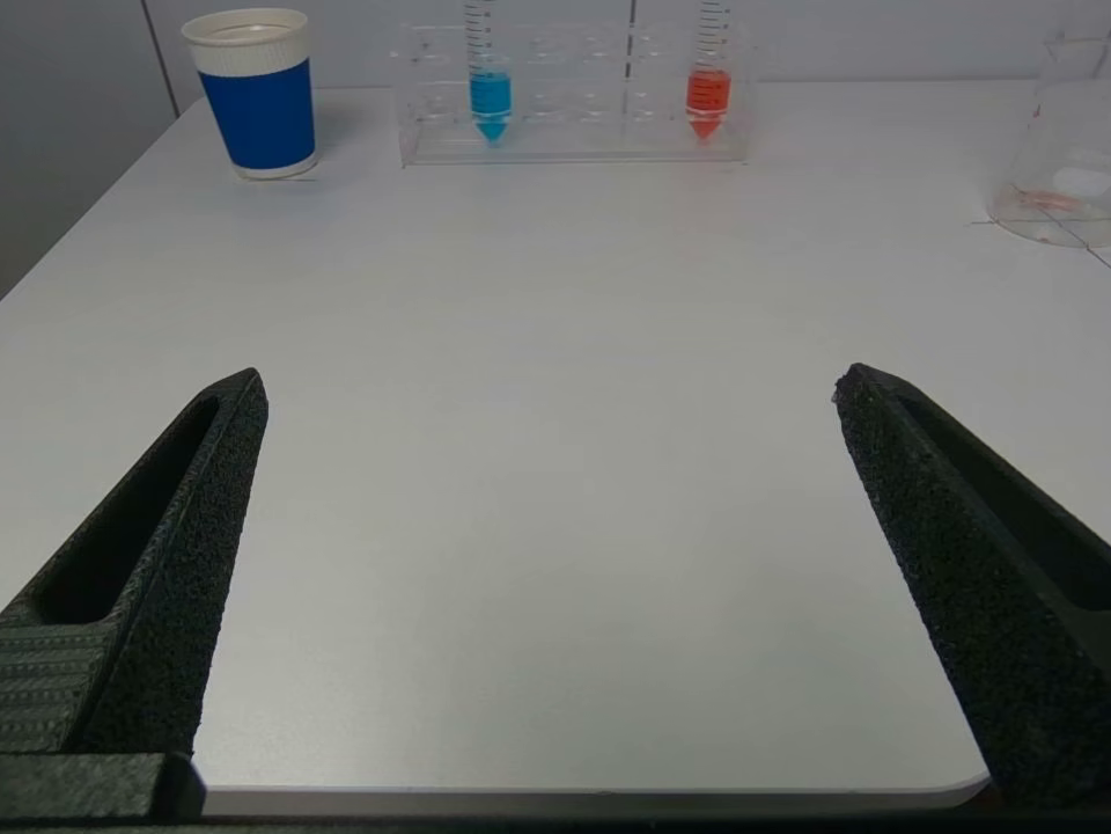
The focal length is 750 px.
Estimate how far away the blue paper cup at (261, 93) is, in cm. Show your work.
Physical size ≈ 6.5 cm
Edge pixels: (208, 97), (310, 90)
Size in the image = sqrt((310 - 208)^2 + (97 - 90)^2) = 102 px
Distance from the camera = focal length * physical size / size in the image = 750 * 6.5 / 102 = 47.8 cm
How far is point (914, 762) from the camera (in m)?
0.208
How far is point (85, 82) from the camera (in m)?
0.676
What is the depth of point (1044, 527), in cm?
8.4
